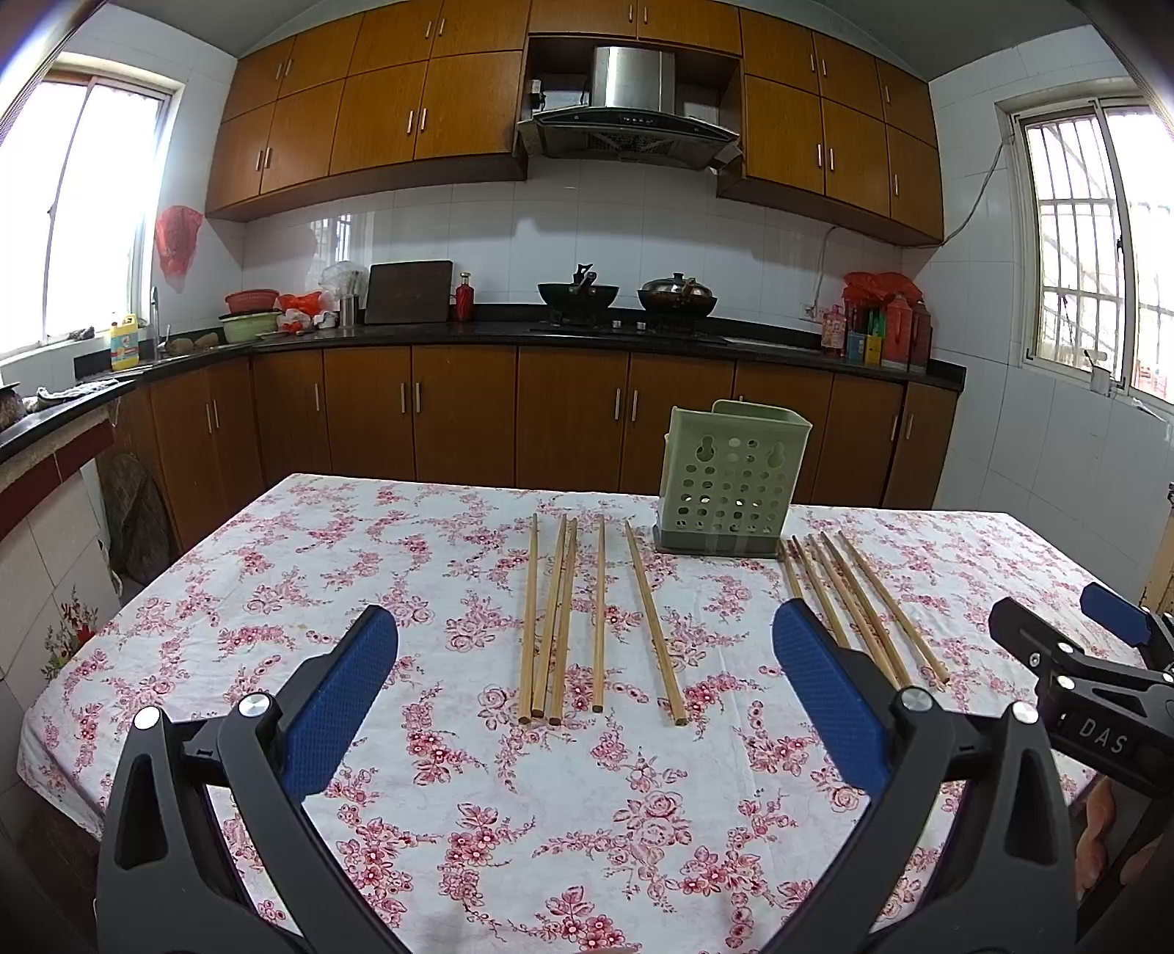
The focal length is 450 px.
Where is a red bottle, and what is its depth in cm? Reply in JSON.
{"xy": [462, 289], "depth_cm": 183.8}
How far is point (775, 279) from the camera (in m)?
1.900
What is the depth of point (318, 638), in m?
0.270
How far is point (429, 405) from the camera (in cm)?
152.3
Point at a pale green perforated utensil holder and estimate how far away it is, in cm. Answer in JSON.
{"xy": [731, 459], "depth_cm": 39.5}
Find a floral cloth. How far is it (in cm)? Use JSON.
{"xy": [617, 826], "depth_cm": 17.1}
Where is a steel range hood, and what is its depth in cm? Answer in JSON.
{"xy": [629, 120], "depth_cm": 128.7}
